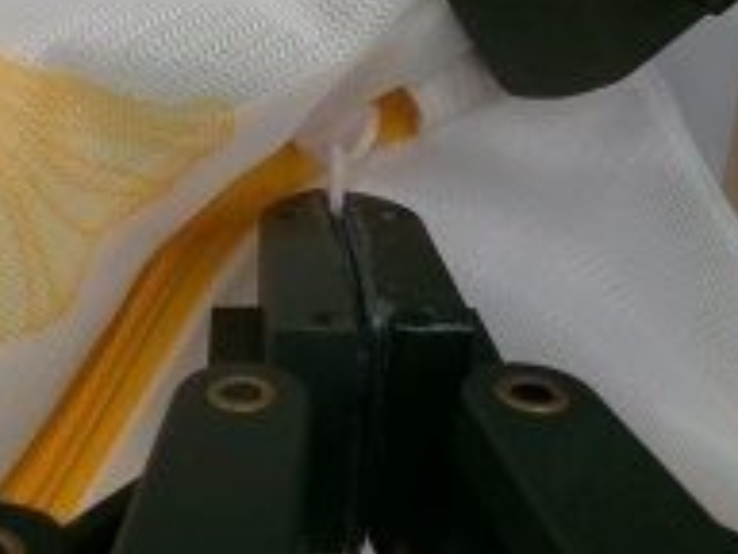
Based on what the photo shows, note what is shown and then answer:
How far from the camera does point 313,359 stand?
0.08 meters

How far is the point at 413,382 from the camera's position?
82 millimetres

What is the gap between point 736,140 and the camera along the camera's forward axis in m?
0.23

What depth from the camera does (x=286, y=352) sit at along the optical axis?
0.265 ft

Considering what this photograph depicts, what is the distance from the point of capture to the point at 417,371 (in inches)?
3.22

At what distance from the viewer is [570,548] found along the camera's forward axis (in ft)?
0.17
